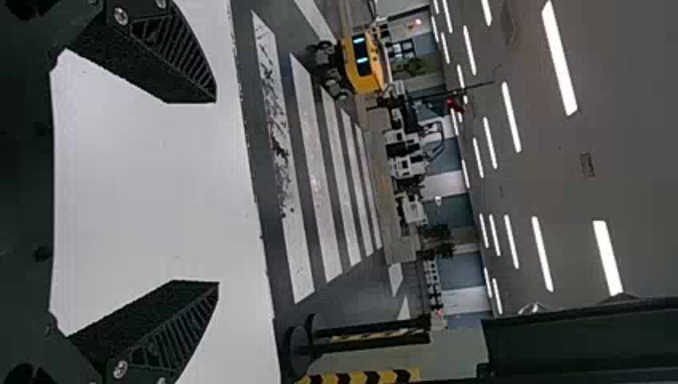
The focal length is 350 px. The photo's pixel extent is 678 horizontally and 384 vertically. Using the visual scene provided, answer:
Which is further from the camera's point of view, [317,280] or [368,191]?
[368,191]

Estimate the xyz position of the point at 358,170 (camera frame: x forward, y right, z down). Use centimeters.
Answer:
(565.7, 23.5, -32.7)

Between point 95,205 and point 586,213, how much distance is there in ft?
15.150

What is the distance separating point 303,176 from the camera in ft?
10.234

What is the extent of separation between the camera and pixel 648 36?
238.1cm

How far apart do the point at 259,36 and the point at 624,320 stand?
2859 millimetres

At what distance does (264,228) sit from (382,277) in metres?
4.089

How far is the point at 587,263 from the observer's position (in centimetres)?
411.5

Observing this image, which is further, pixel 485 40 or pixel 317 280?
pixel 485 40

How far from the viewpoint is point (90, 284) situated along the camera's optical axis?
1.122 feet

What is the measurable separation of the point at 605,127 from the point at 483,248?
10681 millimetres

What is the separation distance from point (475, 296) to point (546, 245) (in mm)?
9817

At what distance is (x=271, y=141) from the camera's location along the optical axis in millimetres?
2601

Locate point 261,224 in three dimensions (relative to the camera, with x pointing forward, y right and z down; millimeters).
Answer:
(2222, -531, 219)

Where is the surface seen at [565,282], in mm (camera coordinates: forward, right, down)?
(5002, 3204, 1335)

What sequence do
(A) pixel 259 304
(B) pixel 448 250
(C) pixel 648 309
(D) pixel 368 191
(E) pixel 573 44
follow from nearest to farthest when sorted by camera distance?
(A) pixel 259 304, (C) pixel 648 309, (E) pixel 573 44, (D) pixel 368 191, (B) pixel 448 250

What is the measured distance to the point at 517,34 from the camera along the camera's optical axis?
197.63 inches

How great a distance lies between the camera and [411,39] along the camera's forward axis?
1571.7 centimetres

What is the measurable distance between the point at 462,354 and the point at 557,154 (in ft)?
10.588

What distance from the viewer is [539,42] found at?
428.5 cm

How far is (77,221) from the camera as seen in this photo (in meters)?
0.341

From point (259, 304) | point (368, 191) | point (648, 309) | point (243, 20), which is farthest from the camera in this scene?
point (368, 191)

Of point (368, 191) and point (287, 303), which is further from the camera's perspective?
point (368, 191)
